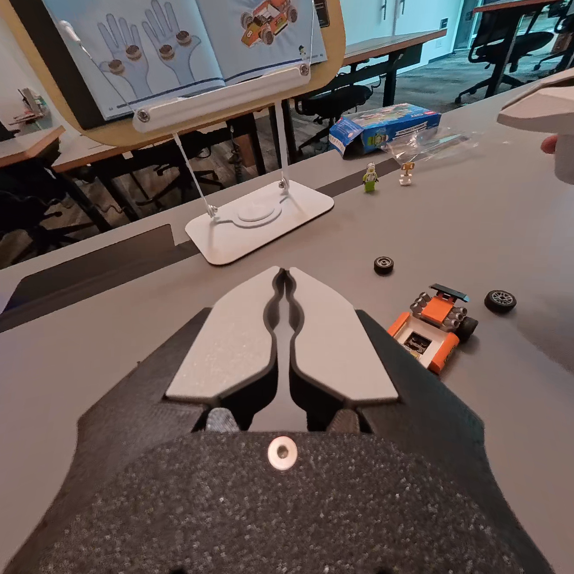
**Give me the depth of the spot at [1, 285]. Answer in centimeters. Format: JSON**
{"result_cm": 40.3}

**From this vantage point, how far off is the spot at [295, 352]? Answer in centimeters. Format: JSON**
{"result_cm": 7.6}

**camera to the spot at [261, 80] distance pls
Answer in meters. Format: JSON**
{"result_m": 0.273}

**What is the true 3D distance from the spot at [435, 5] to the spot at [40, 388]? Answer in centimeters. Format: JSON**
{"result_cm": 682.7}

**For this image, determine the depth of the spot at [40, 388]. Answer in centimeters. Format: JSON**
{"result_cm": 24.7}

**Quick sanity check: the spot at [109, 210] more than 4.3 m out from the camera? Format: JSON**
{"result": false}

